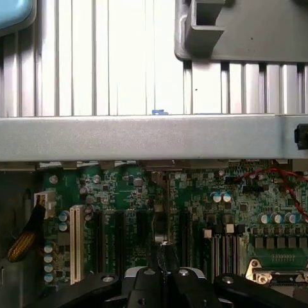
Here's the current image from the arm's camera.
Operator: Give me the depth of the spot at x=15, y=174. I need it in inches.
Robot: About 7.9in from the camera.
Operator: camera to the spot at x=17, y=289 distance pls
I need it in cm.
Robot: About 19.9cm.
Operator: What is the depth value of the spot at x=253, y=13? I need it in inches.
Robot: That's 10.5in.
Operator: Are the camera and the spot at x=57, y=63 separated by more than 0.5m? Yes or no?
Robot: No.
